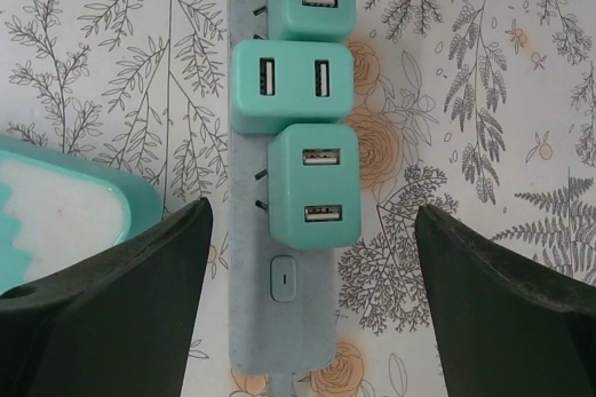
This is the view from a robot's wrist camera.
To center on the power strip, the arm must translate left.
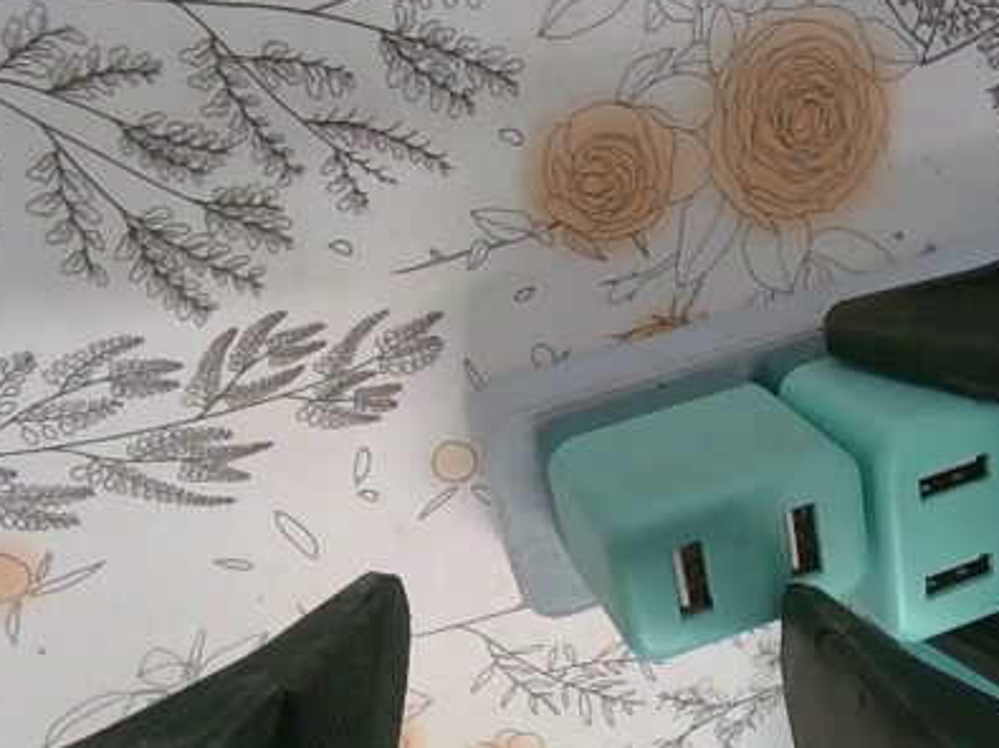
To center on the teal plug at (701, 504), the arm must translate right.
